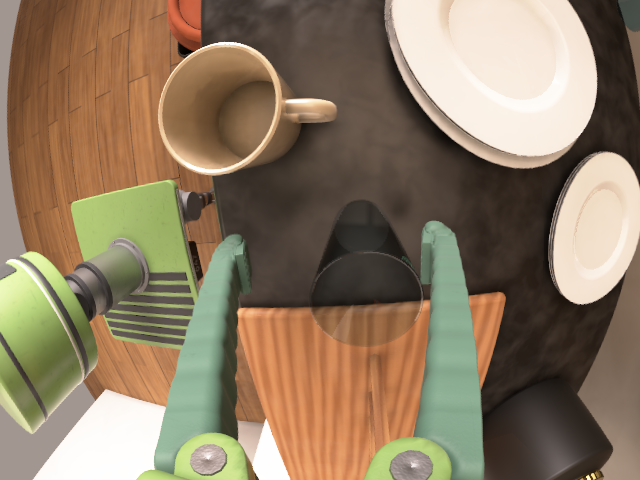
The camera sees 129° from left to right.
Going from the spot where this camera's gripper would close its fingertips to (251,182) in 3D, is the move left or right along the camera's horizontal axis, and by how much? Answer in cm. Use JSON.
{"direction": "left", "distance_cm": 8.7}

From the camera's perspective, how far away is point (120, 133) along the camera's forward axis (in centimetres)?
117.5

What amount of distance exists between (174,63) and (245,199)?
1250 millimetres

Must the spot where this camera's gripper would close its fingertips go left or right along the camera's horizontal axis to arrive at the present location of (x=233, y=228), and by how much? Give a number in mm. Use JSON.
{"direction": "left", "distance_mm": 112}

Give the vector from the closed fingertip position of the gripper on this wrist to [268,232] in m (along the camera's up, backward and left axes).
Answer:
(0.017, -0.086, 0.070)

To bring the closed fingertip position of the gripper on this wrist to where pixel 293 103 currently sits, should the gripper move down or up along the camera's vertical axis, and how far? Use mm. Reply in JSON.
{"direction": "up", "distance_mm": 106}

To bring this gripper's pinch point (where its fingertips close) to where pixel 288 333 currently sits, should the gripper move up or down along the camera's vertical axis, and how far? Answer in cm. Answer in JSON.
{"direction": "down", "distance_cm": 10.7}

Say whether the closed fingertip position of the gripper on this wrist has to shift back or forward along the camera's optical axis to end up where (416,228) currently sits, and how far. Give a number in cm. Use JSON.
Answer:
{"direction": "forward", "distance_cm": 6.9}

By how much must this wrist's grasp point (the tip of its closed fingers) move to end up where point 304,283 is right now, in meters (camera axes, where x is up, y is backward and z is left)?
(-0.043, -0.101, 0.030)

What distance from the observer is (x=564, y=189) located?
0.838 ft

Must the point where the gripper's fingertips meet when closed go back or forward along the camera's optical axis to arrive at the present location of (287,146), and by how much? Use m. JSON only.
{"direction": "forward", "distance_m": 0.025}

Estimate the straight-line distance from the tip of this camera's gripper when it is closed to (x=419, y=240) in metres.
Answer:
0.124

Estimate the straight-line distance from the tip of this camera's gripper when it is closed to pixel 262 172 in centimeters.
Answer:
12.8

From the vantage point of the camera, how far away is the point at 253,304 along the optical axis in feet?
1.147

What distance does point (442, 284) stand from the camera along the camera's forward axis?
0.427ft

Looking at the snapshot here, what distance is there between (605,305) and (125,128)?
73.64 inches

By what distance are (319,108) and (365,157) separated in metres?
0.109

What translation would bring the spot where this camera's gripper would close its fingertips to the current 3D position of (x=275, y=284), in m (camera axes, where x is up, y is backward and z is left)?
(-0.045, -0.105, 0.066)

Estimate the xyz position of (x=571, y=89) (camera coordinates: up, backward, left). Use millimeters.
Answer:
(167, -196, -279)

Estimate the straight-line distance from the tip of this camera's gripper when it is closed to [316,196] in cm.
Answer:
8.9
